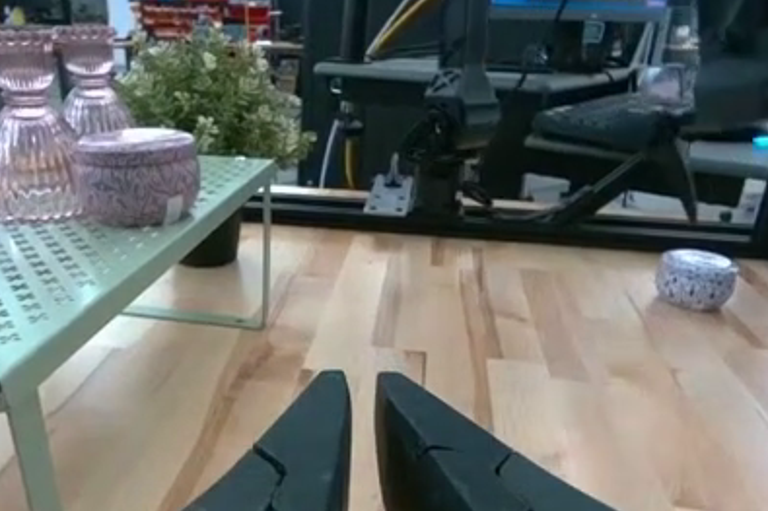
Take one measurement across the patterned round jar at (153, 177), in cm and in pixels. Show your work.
Real size ≈ 6.1 cm
Opposite edges: (78, 177), (199, 177)
Size in pixels = 199 − 78 = 121 px
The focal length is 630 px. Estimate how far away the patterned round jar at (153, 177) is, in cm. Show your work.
Depth = focal length × real size / size in pixels = 630 × 6.1 / 121 = 31.8 cm
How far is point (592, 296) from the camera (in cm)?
57.0
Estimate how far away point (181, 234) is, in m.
0.312
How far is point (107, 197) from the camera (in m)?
0.320
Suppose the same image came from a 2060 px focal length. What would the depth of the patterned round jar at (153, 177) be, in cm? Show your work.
Depth = focal length × real size / size in pixels = 2060 × 6.1 / 121 = 103.9 cm
